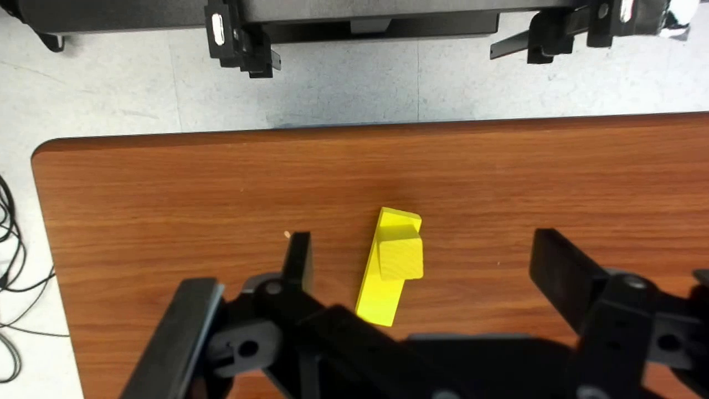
the bar seen at [379, 301] distance from viewpoint:
12.7 inches
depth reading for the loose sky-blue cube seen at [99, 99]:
not found
point [288, 110] depth estimate:
43.4 inches
cube (x, y):
[401, 257]
foreground pick, point [339, 346] vs point [378, 297]:
point [339, 346]
